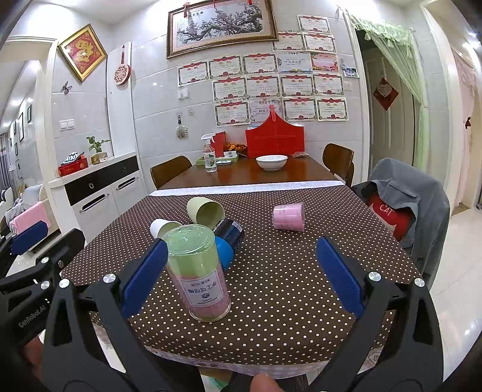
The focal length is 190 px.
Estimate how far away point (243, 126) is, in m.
1.439
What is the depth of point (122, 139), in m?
1.561
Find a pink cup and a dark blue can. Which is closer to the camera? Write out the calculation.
Pink cup: pixel (288, 216), depth ≈ 39.4 cm
Dark blue can: pixel (230, 238), depth ≈ 33.1 cm
Compare the depths: 33.1 < 39.4
Closer: dark blue can
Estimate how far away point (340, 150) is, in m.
1.032
